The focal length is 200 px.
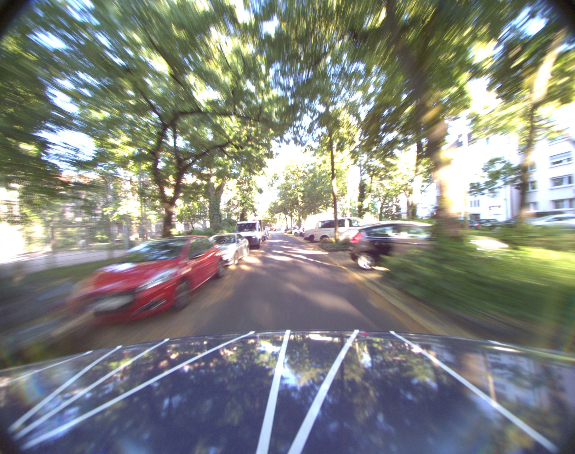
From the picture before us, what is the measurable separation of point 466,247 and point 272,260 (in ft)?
25.9

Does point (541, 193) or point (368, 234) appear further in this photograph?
point (541, 193)

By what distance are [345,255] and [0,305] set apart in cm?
1035

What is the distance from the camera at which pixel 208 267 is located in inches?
219

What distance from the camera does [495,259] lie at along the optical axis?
3443 millimetres

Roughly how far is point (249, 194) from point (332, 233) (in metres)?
29.4

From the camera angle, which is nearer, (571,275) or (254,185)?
(571,275)

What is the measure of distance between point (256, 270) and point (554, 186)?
3863 cm

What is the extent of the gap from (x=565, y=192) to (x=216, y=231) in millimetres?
40993

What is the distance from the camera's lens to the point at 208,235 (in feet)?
65.5

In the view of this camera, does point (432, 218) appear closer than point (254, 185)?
Yes

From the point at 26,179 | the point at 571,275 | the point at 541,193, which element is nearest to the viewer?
the point at 571,275

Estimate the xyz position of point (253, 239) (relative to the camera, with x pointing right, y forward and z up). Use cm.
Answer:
(-261, 1506, -79)

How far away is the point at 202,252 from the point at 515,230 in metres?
10.4

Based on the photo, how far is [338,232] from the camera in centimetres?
1275

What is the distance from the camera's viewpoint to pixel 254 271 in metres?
7.90

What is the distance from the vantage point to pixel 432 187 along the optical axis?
387cm

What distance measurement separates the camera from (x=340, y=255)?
1071 cm

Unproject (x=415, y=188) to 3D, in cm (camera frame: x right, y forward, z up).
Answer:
(806, 1284, 255)

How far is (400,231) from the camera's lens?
6.90 metres

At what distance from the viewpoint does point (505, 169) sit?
19920 millimetres

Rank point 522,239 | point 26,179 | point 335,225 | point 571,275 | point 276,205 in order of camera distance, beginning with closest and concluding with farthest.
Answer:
point 571,275 < point 26,179 < point 522,239 < point 335,225 < point 276,205

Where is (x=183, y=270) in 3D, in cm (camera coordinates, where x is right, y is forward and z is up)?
(-225, 432, -88)
